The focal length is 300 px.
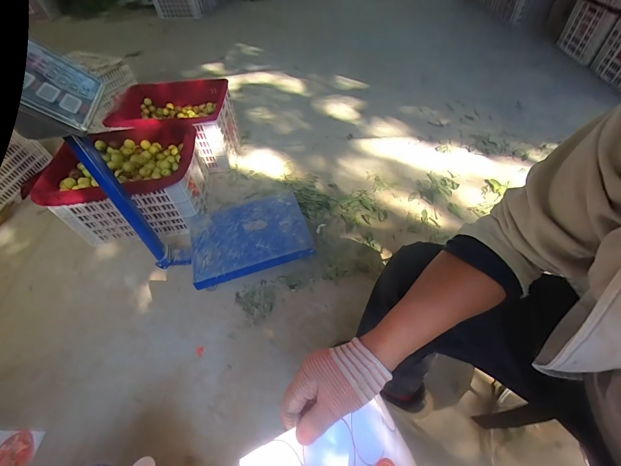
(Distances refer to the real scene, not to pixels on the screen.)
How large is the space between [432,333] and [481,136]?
1.436 m

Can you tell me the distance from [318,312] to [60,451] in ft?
2.384

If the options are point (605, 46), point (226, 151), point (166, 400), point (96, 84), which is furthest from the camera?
point (605, 46)

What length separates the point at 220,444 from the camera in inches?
28.33

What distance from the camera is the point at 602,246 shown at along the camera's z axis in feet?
0.800

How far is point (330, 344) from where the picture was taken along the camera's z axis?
0.849 metres

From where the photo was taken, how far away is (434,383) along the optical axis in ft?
2.602

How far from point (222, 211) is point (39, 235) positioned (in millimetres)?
836

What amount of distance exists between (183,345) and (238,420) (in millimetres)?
269

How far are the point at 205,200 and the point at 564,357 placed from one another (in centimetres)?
118.4

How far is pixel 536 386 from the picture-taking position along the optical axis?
0.428m

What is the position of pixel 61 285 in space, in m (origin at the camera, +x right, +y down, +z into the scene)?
(-0.864, 0.182, 1.025)

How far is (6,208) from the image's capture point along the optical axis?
130.6cm

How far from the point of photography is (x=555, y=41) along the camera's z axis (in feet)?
5.670

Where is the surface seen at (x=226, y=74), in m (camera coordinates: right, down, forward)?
(-0.704, -1.327, 2.470)

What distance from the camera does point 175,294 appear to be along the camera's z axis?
0.979 m

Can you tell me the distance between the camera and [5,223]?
1.254 metres

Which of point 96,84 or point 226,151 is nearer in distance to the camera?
point 96,84

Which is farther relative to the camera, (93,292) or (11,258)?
(11,258)

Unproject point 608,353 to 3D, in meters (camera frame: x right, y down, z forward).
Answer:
(0.241, 0.097, 0.238)

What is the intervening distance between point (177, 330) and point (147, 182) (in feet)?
1.584

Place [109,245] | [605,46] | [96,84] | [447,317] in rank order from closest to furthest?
[447,317] < [96,84] < [109,245] < [605,46]
